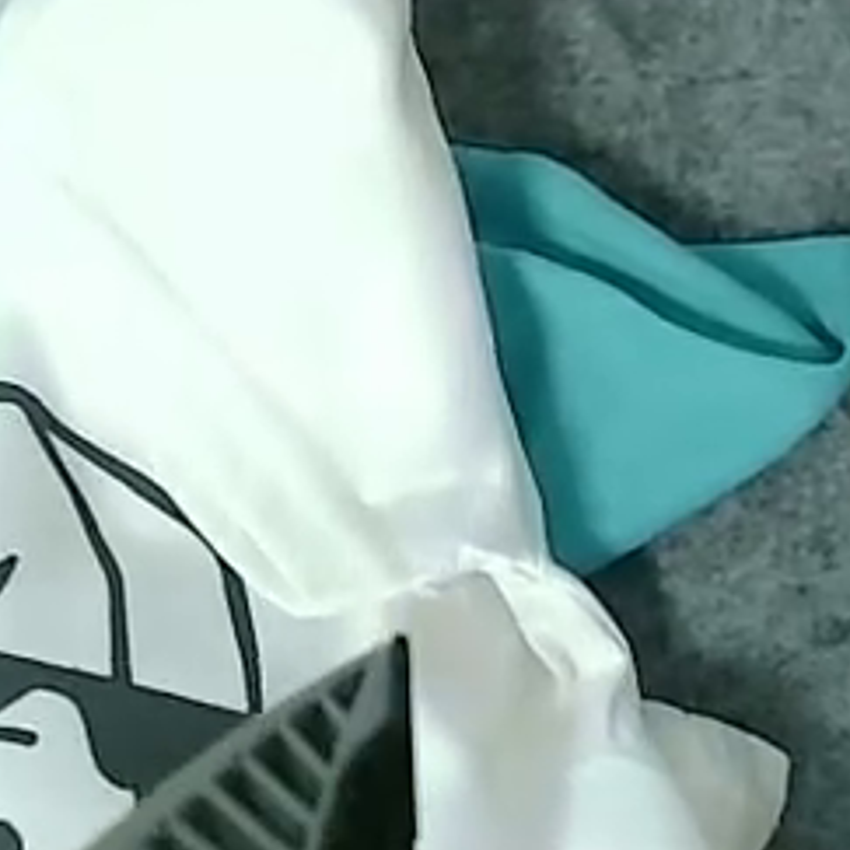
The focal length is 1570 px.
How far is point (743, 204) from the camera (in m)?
0.287
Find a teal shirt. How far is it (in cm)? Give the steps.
Location: (669, 369)
Edge pixels: (603, 569), (684, 243)
Size in pixels = √((684 - 603)² + (569 - 243)²) = 336 px
True size ≈ 5.9 cm
Distance from the camera = focal length × true size / size in pixels = 1570 × 5.9 / 336 = 27.6 cm
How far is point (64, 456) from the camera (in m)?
0.270
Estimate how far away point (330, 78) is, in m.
0.254
